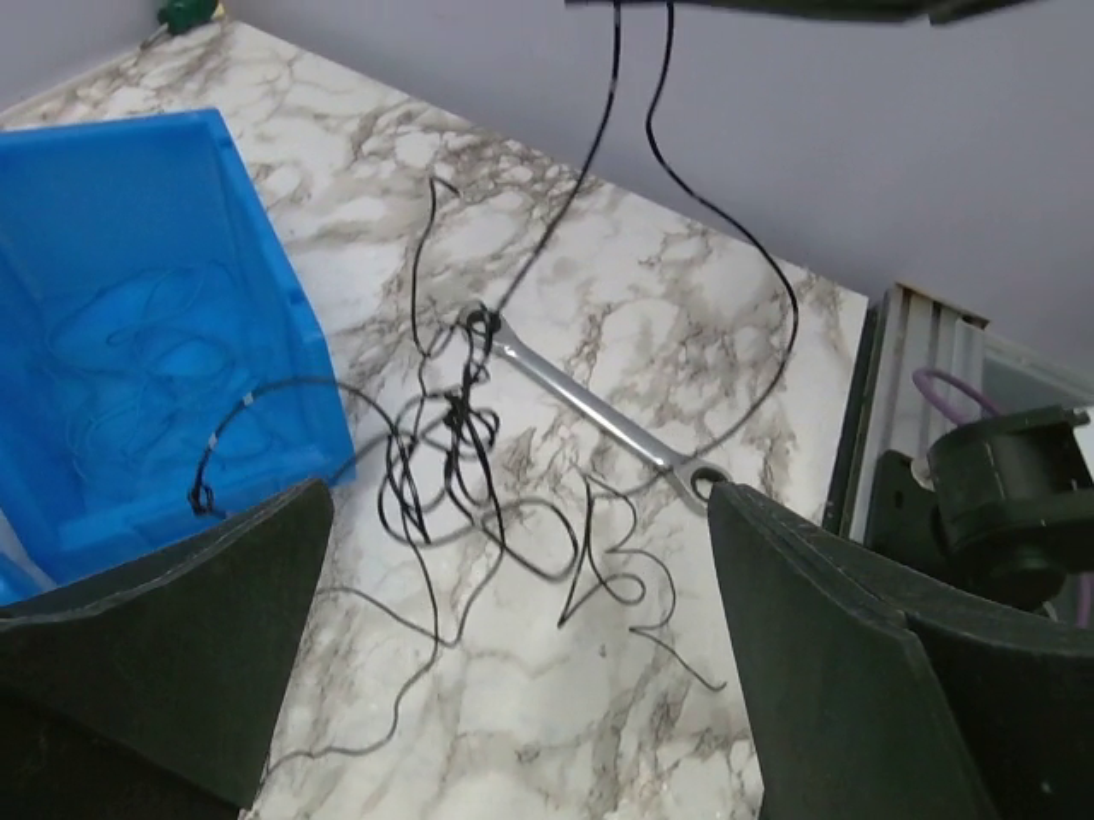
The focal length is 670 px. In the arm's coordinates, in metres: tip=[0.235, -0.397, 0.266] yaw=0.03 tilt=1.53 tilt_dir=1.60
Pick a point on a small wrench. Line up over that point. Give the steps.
Small wrench: at (686, 470)
Where the gripper would land: (452, 743)
Error right in the image ≈ 0.140 m
Error up in the image ≈ 0.172 m
Image right, in the arm's axes = (cos(yaw), sin(yaw)) = (cos(0.03), sin(0.03)) = (1.000, 0.030)
Image up, in the arm's axes = (-sin(yaw), cos(yaw)) = (-0.030, 1.000)
Move = error right * image right + error up * image up = 0.140 * (1.000, 0.030) + 0.172 * (-0.030, 1.000) = (0.135, 0.176) m
Goal = tip + move = (0.235, -0.397) + (0.135, 0.176) = (0.370, -0.221) m
Distance to move = sqrt(0.135^2 + 0.176^2) = 0.222 m
Already lined up (within 0.02 m)? 0.222 >= 0.02, so no
